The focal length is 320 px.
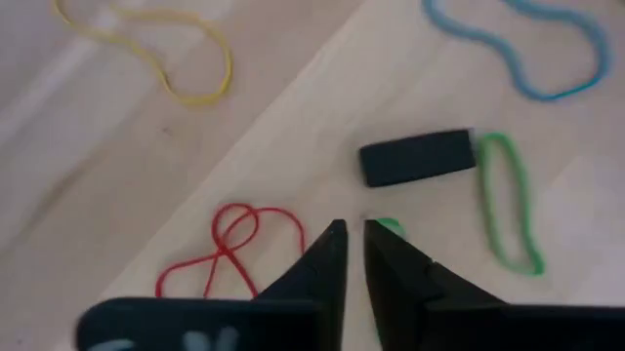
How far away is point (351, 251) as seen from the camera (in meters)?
0.16

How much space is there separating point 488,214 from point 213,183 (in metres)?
0.14

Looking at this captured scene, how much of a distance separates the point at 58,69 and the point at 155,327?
177mm

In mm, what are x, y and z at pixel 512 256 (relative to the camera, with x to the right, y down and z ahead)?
(106, 42, 169)

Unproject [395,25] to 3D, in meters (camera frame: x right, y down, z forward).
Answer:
(0.042, -0.081, 0.166)

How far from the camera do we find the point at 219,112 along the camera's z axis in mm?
160

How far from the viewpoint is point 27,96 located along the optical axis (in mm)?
154

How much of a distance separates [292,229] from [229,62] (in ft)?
0.30

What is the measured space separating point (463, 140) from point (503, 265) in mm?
73

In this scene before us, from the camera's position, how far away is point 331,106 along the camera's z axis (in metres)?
0.16

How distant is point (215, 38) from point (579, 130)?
20.1cm

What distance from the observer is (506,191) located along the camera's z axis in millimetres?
169

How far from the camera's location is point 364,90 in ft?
0.54

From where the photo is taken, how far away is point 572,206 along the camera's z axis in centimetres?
17.1

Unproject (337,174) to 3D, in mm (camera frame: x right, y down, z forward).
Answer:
(11, -3, 163)

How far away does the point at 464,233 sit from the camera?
16.7 centimetres

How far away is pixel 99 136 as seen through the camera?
156mm

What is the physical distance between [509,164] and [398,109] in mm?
67
